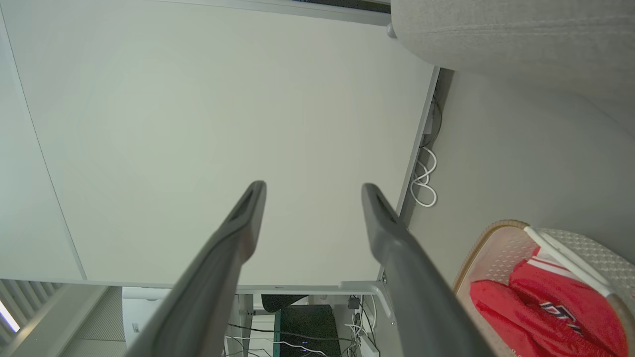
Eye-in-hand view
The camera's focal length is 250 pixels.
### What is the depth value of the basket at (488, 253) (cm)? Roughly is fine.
42 cm.

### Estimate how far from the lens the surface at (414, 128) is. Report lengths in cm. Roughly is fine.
77 cm.

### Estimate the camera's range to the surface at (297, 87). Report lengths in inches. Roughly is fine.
27 in.

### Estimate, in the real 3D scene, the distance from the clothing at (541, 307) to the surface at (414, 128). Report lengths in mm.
554 mm.

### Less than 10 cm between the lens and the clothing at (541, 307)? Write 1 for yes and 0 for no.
0

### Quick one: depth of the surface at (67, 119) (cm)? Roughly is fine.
66 cm.

